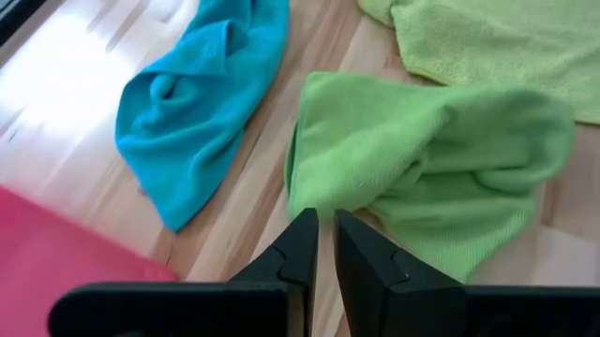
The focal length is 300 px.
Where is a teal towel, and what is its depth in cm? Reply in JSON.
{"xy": [192, 112], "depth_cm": 30.7}
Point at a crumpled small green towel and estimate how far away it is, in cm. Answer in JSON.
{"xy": [427, 164], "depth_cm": 24.6}
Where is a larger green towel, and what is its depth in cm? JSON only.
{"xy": [487, 37], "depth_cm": 33.5}
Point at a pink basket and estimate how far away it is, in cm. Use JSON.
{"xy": [47, 262], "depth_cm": 27.3}
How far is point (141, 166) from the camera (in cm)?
29.4
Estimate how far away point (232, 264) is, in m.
0.27
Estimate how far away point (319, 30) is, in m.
0.36
